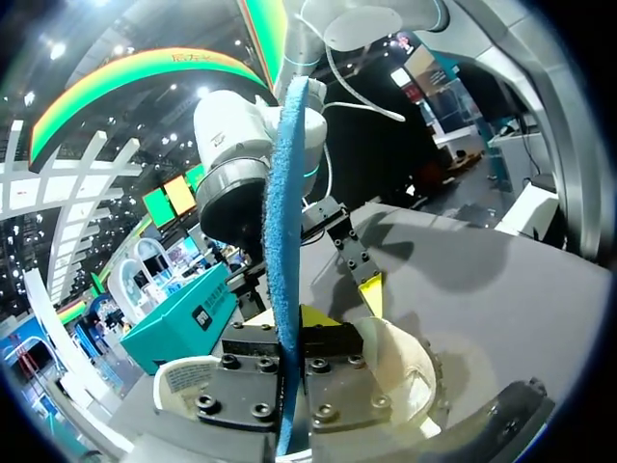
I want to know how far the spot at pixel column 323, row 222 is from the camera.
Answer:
It's 0.166 m away.
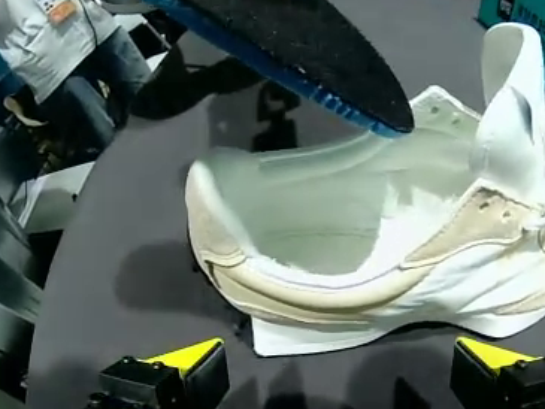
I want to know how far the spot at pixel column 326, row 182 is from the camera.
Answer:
It's 0.158 m away.
